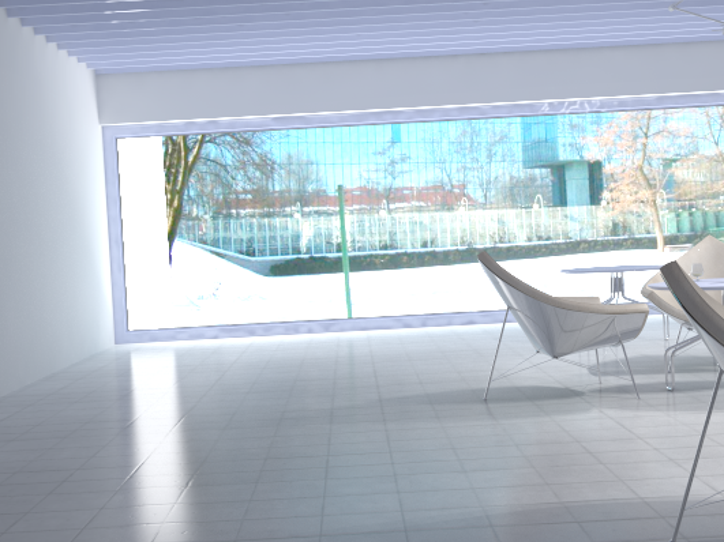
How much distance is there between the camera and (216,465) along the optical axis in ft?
15.6

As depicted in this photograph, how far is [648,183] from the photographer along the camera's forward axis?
12.7 metres

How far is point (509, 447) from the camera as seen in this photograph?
189 inches

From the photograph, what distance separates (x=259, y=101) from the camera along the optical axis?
10.9 m

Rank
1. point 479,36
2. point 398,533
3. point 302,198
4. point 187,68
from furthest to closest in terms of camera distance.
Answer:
1. point 302,198
2. point 187,68
3. point 479,36
4. point 398,533

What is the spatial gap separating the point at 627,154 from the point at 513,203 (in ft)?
4.29

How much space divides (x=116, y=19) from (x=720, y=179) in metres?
7.03

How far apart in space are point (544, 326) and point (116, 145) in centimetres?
616

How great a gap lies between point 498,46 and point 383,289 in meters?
3.05

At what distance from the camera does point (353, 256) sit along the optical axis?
12718mm

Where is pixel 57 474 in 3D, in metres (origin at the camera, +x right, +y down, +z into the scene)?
(-1.19, 0.80, 4.73)

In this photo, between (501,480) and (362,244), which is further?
(362,244)

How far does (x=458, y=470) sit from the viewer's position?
173 inches

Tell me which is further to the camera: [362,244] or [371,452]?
[362,244]

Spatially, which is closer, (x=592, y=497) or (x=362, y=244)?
(x=592, y=497)

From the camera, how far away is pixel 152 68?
10.8 meters

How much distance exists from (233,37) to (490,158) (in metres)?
4.06

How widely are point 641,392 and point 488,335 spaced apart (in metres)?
3.77

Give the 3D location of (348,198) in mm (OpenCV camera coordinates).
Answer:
(-144, -766, 12703)

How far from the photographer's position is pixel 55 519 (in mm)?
3931

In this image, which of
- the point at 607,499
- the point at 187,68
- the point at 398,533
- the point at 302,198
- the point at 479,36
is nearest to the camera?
the point at 398,533

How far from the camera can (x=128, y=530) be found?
3724 mm

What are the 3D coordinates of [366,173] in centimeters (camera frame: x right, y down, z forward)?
(4, -102, 1269)
